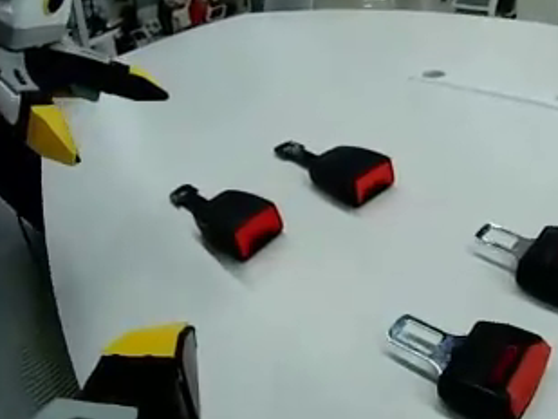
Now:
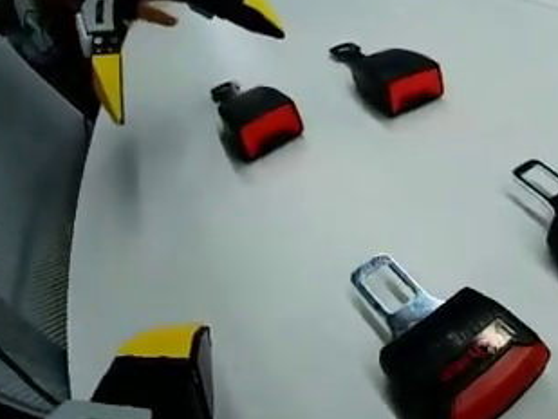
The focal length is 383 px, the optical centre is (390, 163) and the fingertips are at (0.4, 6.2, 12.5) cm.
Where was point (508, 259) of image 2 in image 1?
[491, 298]
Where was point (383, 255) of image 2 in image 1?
[405, 315]
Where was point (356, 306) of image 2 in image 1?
[393, 357]
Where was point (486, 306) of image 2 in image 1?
[502, 328]
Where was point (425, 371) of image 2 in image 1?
[476, 380]
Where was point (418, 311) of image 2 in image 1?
[449, 347]
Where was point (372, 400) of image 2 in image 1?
[435, 418]
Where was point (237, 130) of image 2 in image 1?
[230, 235]
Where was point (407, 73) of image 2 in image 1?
[367, 169]
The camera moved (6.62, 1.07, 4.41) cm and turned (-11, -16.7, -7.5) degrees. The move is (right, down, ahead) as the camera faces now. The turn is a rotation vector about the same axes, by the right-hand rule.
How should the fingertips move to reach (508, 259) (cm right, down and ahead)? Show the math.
In image 1: (491, 298)
Lens distortion: significant, but it mostly cancels in the depth
Corrected for the turn = (491, 298) rotated by (11, 16.7, 7.5) degrees = (599, 251)
Parallax in x = 599 - 508 = 91 px
Pixels from centre = 599 - 390 = 209 px
Depth = (focal length * move right - pixels from centre * move ahead) / parallax = (383 * 6.62 - 209 * 4.41) / 91 = (2535.46 - 921.69) / 91 = 1613.77 / 91 = 17.7 cm
Right of the camera ≈ 5.8 cm
Down from the camera ≈ 4.7 cm
Offset = (right, down, depth) - fingertips = (5.8, 4.7, 17.7) - (0.4, 6.2, 12.5) = (5.4, -1.5, 5.2) cm
Would the fingertips close on that exact spot? no
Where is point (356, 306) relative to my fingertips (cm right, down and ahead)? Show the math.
In image 1: (393, 357)
Lens distortion: significant, but it mostly cancels in the depth
Corrected for the turn = (393, 357) rotated by (11, 16.7, 7.5) degrees = (483, 283)
Parallax in x = 483 - 356 = 127 px
Pixels from centre = 483 - 390 = 93 px
Depth = (focal length * move right - pixels from centre * move ahead) / parallax = (383 * 6.62 - 93 * 4.41) / 127 = (2535.46 - 410.13) / 127 = 2125.33 / 127 = 16.7 cm
Right of the camera ≈ -1.6 cm
Down from the camera ≈ 6.6 cm
Offset = (right, down, depth) - fingertips = (-1.6, 6.6, 16.7) - (0.4, 6.2, 12.5) = (-2.0, 0.4, 4.2) cm
Would the fingertips close on that exact spot? no
